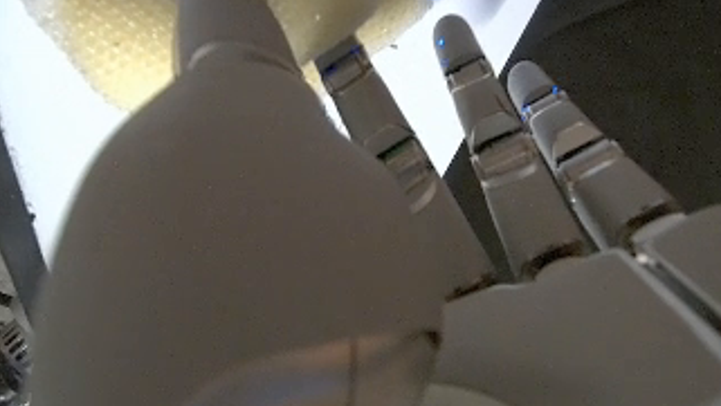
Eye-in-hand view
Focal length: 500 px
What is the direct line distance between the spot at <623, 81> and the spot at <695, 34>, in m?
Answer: 0.086
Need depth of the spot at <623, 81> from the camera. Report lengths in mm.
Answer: 543
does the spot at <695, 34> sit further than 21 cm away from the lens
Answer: yes
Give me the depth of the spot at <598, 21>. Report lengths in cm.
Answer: 54.8
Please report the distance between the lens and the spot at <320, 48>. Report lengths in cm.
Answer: 12.4
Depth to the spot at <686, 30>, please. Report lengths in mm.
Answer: 475
